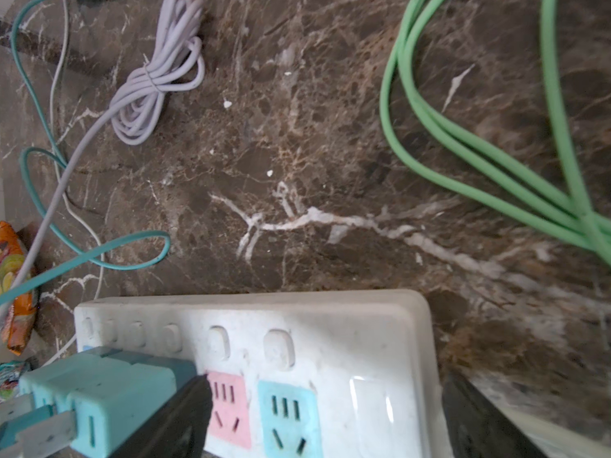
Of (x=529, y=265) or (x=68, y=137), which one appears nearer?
(x=529, y=265)

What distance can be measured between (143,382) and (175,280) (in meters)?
0.088

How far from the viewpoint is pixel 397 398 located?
3.64 inches

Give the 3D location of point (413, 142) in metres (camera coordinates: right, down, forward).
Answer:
(0.047, -0.035, 0.116)

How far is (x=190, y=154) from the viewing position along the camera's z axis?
20.8cm

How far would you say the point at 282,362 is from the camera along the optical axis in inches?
4.78

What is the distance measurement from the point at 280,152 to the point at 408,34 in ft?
0.266

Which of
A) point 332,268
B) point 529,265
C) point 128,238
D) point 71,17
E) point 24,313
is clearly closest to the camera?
point 529,265

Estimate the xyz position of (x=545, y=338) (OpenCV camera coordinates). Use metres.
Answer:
(0.086, 0.037, 0.091)

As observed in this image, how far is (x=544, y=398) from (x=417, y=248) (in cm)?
6.6

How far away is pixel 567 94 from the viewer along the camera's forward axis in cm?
8.6

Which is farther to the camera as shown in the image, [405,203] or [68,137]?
[68,137]

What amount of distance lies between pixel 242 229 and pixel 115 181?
176 mm

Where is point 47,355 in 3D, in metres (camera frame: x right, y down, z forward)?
(-0.357, 0.165, 0.412)

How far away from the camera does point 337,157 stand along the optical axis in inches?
5.41

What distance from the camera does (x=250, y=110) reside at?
0.171m

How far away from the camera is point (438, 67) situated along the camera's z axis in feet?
0.358

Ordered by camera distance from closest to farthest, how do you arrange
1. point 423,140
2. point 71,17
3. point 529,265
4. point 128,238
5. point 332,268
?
1. point 529,265
2. point 423,140
3. point 332,268
4. point 128,238
5. point 71,17

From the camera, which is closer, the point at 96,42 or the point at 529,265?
the point at 529,265

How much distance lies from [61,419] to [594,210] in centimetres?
23.0

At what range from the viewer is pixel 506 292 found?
9.8 centimetres

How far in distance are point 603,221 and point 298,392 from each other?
0.408 feet

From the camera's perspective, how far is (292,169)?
0.506 feet
